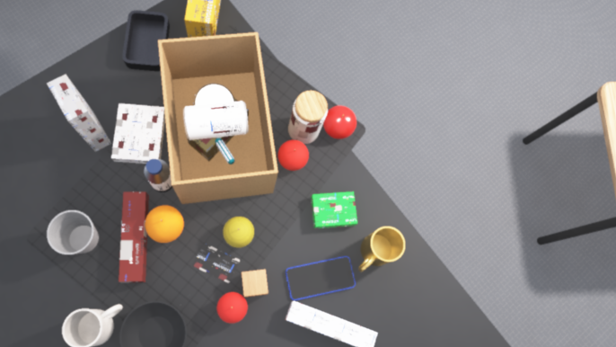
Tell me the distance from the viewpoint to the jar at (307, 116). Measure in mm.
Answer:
1056
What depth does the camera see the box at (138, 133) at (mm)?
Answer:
1129
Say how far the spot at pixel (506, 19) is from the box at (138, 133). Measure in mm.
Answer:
1626
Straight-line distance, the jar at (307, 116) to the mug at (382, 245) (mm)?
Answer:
336
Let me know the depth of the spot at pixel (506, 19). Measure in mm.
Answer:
2122
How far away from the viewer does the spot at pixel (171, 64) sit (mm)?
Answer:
1127
